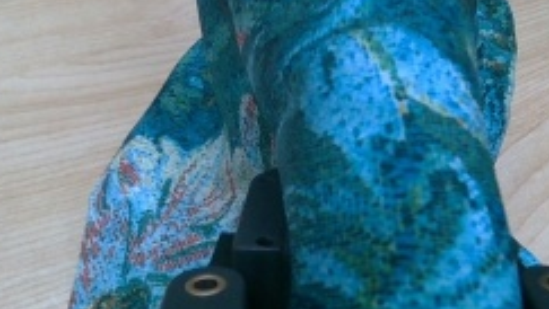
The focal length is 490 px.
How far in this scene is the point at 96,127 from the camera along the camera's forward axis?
17.5 centimetres

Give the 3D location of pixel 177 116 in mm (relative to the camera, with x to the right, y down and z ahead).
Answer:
(-27, -11, 137)

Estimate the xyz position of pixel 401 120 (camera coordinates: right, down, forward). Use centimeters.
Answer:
(1.3, -0.3, 5.0)

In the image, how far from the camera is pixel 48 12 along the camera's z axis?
20.1 cm

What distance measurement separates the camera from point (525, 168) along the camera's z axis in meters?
0.180

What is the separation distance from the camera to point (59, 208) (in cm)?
15.8

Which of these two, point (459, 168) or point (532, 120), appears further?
point (532, 120)

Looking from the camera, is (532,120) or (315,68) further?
(532,120)

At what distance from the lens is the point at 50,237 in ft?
0.502

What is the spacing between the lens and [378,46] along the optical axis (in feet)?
0.181

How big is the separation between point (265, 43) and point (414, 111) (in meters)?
0.023

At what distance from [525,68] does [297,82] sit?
18.7cm

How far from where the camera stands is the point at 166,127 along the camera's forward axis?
0.446ft

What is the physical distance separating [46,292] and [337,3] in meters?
0.127

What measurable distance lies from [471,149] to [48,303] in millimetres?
134

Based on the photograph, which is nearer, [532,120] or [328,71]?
[328,71]

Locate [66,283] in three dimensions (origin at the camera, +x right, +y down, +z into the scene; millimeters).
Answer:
(-62, 38, 147)

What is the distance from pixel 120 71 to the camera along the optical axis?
0.620 feet

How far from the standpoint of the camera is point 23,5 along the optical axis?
0.202 m

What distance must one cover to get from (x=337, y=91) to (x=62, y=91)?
0.507 ft
